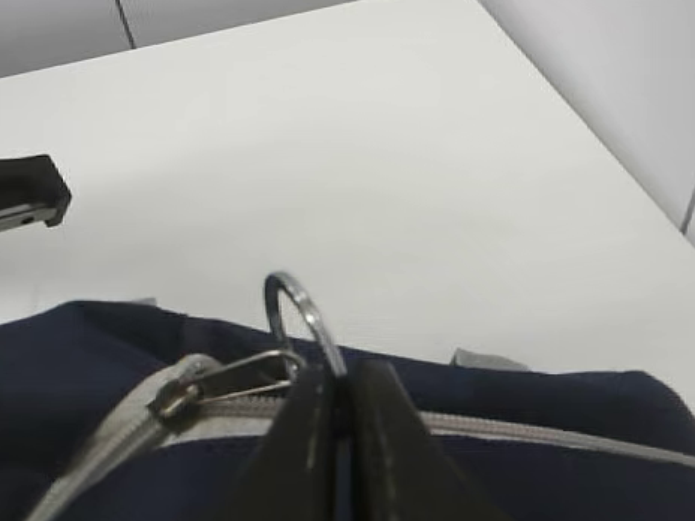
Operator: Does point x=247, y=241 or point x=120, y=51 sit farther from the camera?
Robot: Point x=120, y=51
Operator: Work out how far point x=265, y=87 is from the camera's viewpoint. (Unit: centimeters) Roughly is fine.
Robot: Roughly 69 centimetres
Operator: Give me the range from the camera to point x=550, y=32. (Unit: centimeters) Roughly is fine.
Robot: Roughly 65 centimetres
